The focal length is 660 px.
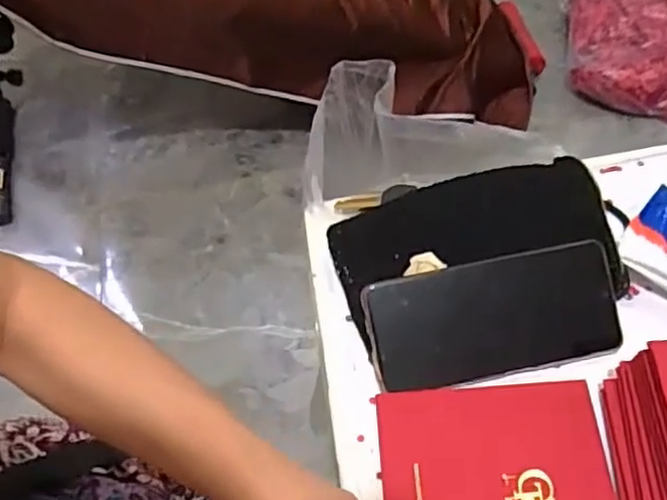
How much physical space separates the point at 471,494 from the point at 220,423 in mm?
160

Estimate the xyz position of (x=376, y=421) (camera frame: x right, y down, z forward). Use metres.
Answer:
(0.030, 0.113, 0.428)

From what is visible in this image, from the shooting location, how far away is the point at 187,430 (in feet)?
1.10

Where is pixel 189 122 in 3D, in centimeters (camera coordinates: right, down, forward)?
(-36.5, -32.4, 177.7)

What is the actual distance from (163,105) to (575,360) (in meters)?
1.54

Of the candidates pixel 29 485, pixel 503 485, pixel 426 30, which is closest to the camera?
pixel 503 485

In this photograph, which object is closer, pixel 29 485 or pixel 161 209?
pixel 29 485

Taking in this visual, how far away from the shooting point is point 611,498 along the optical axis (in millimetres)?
377

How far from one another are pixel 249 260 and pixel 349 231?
105.2 cm

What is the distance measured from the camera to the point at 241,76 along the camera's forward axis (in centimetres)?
147.4

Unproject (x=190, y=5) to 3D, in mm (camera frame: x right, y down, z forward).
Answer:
(-272, -471, 1355)

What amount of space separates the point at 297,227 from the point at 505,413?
1130 millimetres

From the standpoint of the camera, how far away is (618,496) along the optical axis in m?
0.38

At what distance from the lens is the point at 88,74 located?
1804 millimetres

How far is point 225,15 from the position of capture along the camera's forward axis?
1.40 meters

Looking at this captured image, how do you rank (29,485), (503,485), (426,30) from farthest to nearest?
(426,30), (29,485), (503,485)

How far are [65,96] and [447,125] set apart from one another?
1.48 metres

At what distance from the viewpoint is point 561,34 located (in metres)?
1.70

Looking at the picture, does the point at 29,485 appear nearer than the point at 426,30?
Yes

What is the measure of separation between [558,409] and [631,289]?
0.370 feet

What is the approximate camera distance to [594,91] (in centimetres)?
151.5

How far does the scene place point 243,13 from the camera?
4.599 ft
